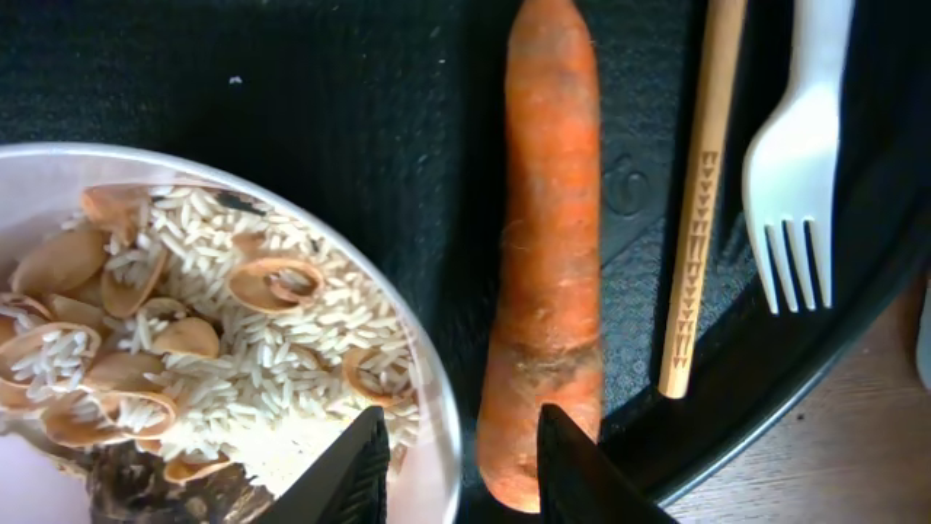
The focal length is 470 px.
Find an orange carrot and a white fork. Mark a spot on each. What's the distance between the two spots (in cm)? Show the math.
Orange carrot: pixel (546, 248), depth ≈ 10.6 cm
White fork: pixel (796, 162), depth ≈ 12.3 cm
Gap across the image ≈ 7.3 cm
Depth gap = 12.3 - 10.6 = 1.7 cm
Total distance = √(gap across the image² + depth gap²) = √(7.3² + 1.7²) = 7.5 cm
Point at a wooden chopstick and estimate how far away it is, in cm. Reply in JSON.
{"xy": [701, 204], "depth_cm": 12.4}
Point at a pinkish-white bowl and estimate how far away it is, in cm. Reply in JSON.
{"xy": [437, 435], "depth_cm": 10.2}
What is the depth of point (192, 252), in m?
0.102
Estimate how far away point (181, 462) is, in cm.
9.8
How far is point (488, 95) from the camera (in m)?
0.118
